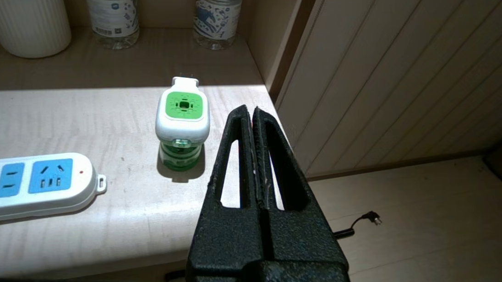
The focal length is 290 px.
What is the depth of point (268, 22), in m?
0.431
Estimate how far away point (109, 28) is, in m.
0.423
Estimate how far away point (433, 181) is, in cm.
137.1
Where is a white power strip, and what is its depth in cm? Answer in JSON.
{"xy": [13, 187], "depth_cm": 26.1}
